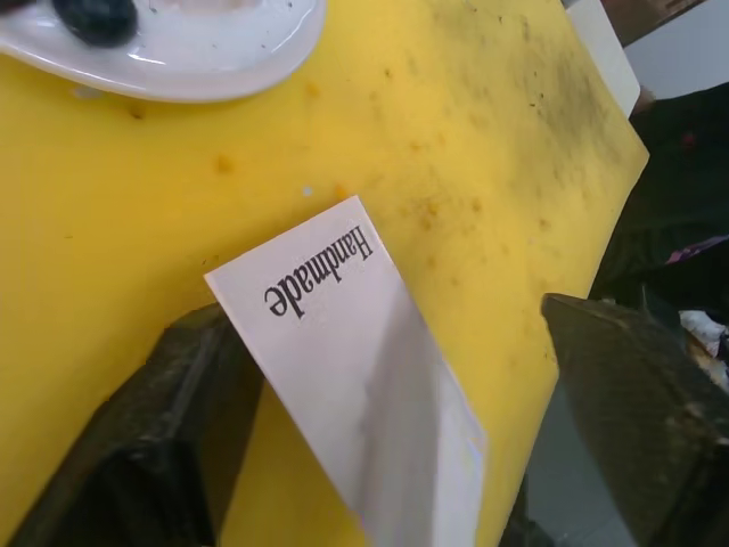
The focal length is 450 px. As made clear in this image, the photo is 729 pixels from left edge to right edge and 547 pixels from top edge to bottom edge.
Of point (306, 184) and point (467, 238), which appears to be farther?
point (467, 238)

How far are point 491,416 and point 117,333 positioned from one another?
12.5 centimetres

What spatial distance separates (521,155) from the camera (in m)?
0.231

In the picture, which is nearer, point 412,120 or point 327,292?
point 327,292

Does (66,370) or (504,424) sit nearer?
(66,370)

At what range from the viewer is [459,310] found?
16.3 centimetres

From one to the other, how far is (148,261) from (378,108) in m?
0.100

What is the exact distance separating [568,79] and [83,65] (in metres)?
0.318

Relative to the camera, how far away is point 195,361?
68 mm

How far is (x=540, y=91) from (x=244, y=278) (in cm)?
26.0

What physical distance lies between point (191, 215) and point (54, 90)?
0.117 ft

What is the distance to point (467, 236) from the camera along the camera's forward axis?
0.585 ft

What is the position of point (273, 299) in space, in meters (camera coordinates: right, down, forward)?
(-0.016, 0.005, 0.078)

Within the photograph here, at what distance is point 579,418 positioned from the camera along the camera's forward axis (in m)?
0.083

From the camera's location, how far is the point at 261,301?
0.246ft

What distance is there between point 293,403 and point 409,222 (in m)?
0.096

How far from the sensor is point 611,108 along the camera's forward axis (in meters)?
0.364

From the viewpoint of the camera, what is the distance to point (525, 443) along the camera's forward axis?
170 mm

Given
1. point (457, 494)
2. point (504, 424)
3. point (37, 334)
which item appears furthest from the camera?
point (504, 424)

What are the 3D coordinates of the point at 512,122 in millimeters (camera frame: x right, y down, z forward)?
(77, -78, 234)

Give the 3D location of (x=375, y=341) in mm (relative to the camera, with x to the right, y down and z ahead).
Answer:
(2, 15, 101)

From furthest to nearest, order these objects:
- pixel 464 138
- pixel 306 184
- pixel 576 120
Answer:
pixel 576 120
pixel 464 138
pixel 306 184

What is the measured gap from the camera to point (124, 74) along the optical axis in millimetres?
90
